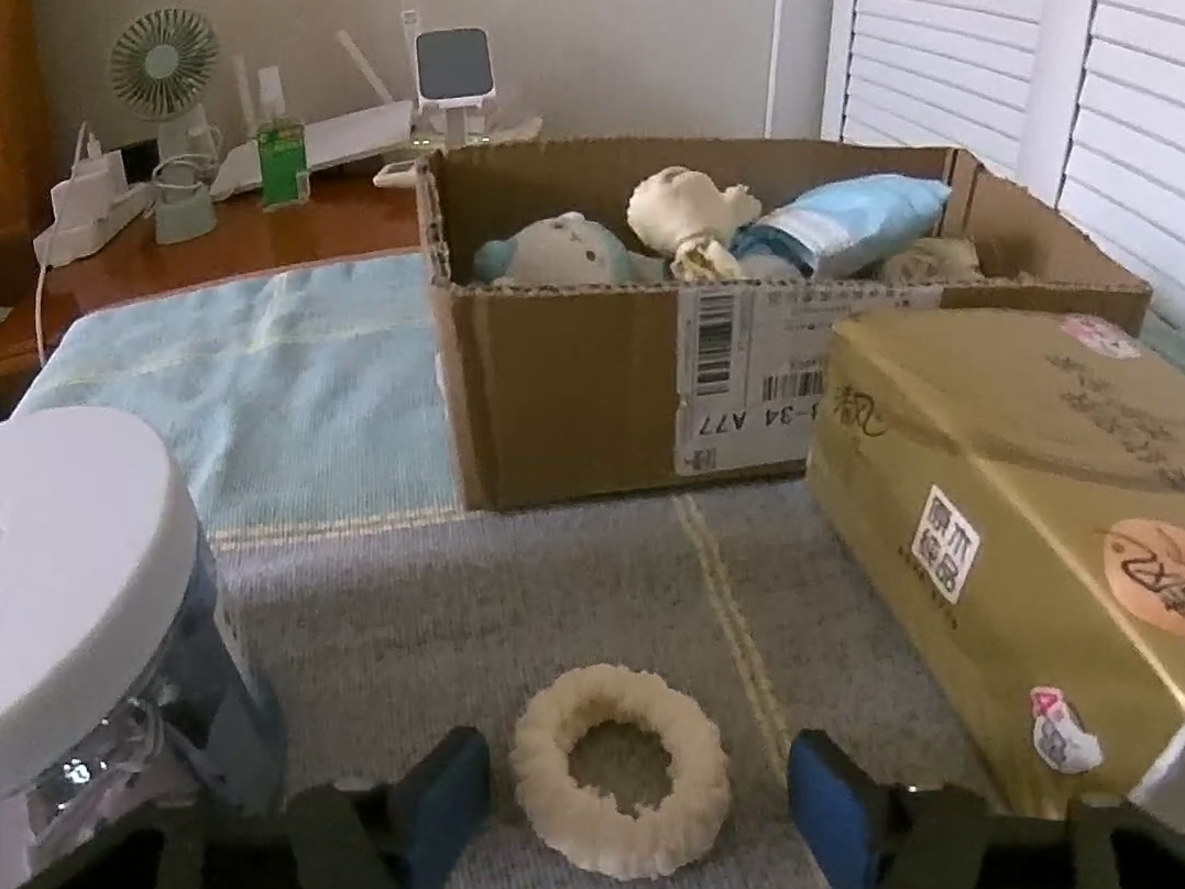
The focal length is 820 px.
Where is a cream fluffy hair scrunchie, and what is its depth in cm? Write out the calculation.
Position in the image: (573, 819)
Endpoints: (516, 781), (726, 762)
Size in pixels = √((726 − 516)² + (781 − 762)²) = 211 px
True size ≈ 4.0 cm
Depth = focal length × true size / size in pixels = 820 × 4.0 / 211 = 15.5 cm
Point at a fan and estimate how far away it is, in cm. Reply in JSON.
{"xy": [164, 58], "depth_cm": 50.5}
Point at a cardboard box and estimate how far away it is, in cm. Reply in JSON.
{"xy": [568, 401], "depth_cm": 20.4}
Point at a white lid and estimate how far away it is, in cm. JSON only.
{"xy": [11, 584], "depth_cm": 10.4}
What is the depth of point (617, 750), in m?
0.17
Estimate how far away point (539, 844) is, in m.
0.15
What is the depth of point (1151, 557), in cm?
12.4
